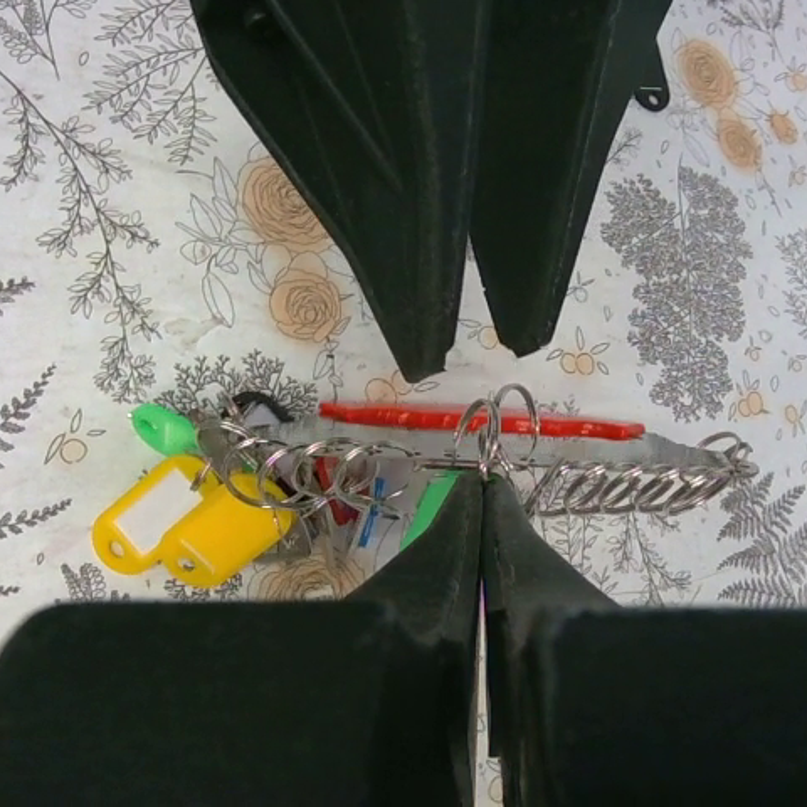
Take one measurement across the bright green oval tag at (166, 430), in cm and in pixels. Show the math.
Actual size ≈ 1.4 cm
Endpoints: (154, 449), (178, 413)
Size in the image = √((178 − 154)² + (449 − 413)²) = 43 px
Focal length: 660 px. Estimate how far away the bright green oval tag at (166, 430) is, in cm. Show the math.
Depth = focal length × actual size / size in the image = 660 × 1.4 / 43 = 21.5 cm
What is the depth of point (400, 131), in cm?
10.5
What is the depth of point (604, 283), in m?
0.29
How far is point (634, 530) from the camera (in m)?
0.28
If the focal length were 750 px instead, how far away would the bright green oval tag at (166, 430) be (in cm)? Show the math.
Depth = focal length × actual size / size in the image = 750 × 1.4 / 43 = 24.4 cm
